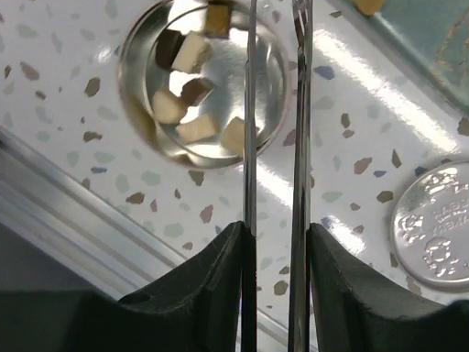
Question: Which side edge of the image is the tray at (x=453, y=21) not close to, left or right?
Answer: left

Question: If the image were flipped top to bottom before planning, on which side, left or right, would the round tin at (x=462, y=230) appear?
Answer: right

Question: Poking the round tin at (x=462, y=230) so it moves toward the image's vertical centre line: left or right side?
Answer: right

